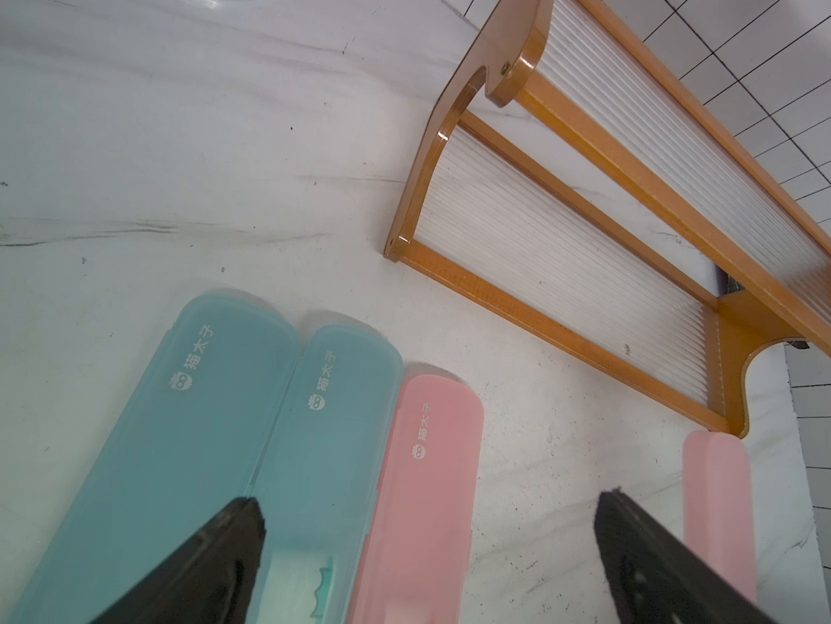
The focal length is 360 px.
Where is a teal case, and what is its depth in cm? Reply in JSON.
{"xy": [317, 479], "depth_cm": 22.4}
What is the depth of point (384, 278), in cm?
30.1
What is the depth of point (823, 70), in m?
0.437
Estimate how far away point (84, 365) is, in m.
0.199
